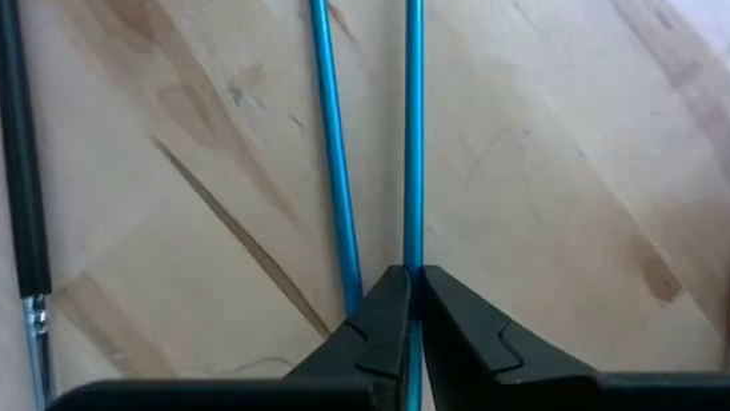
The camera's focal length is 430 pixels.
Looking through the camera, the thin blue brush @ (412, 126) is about 11.3 cm away.
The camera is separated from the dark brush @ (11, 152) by 10.4 cm.
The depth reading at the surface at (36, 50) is 10.8 cm.
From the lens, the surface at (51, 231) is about 10.8 cm away.
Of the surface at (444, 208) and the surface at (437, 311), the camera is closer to the surface at (437, 311).
